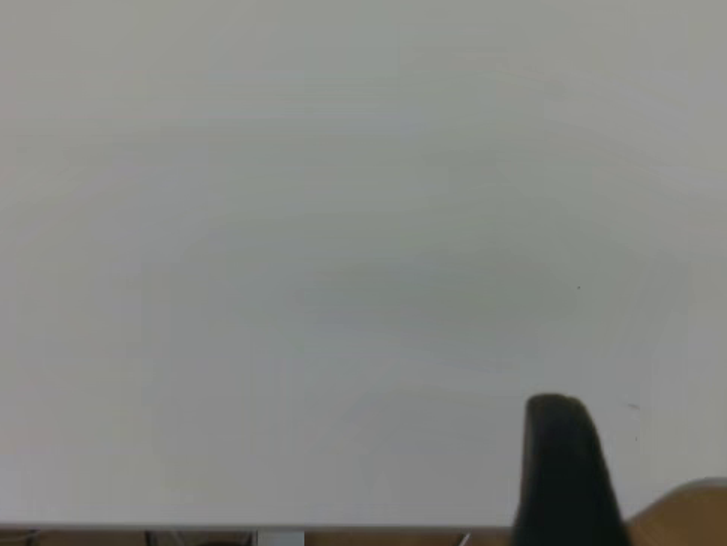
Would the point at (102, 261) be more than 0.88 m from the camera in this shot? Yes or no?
no

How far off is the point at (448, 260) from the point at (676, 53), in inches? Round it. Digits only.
8

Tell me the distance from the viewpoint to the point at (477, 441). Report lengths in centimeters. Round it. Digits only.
47

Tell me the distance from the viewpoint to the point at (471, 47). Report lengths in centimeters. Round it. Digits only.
56

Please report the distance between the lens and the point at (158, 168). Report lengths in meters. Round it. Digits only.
0.54

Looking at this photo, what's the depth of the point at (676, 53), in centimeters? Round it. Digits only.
55

